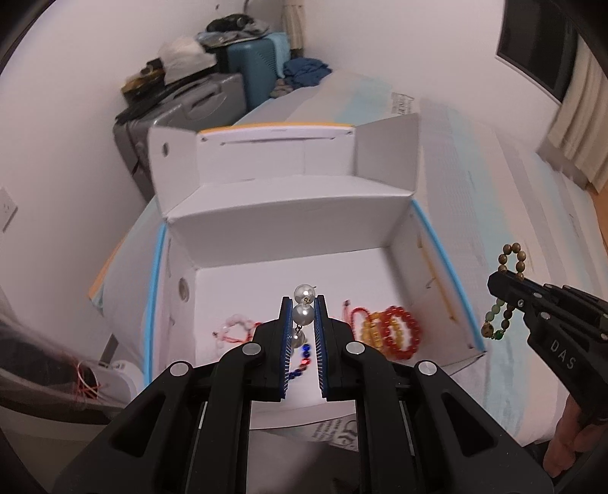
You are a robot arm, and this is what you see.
From the viewpoint of this photo, pixel (192,149) is 386 mm away.
From the viewpoint of this photo, the open white box at (289,227) is 311 mm away.
From the viewpoint of this photo, pixel (280,206) is 278 mm away.
From the viewpoint of this photo, the pearl earring at (304,312) is 114 mm away.
From the viewpoint of this photo, pixel (405,402) is 61 mm away.
